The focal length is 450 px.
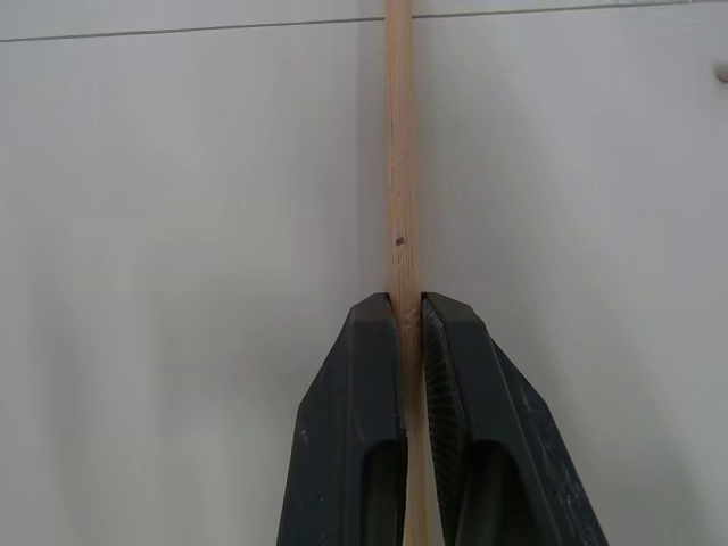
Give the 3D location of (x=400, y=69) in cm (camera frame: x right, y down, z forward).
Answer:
(0.9, -5.1, 11.3)

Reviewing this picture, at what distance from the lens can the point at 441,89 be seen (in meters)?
0.119

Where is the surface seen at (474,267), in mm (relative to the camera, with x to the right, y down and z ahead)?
(26, -2, 105)

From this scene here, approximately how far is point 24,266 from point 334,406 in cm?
9.3

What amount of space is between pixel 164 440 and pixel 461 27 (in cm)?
13.0

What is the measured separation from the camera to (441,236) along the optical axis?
106mm

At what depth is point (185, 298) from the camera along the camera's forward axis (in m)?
0.107

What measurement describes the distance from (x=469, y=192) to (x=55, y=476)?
115 millimetres

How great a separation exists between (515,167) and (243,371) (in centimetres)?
8.2

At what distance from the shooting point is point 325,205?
10.8 centimetres

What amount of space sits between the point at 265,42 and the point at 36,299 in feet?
0.289

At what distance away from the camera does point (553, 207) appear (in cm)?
11.2

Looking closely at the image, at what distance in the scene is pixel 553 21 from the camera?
0.127 metres

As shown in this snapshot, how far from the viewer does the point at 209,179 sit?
0.112 meters

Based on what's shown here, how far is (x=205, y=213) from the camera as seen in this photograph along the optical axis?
4.35 inches

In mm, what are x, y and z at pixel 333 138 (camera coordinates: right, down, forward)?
(-7, -34, 113)

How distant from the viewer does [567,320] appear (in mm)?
105

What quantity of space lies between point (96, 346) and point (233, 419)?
0.123 feet
